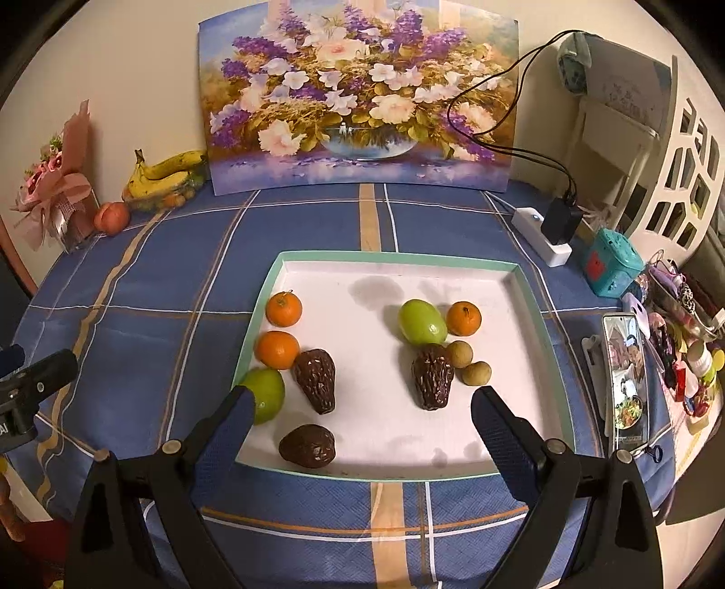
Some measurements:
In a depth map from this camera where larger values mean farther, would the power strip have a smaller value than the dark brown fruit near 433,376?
No.
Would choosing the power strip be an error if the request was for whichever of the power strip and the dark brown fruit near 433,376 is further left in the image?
Yes.
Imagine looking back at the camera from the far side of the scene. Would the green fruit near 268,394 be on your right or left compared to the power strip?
Right.
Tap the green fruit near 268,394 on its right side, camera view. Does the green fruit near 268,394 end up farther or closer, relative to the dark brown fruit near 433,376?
Farther.
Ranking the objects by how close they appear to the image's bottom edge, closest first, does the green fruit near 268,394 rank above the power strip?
Yes.
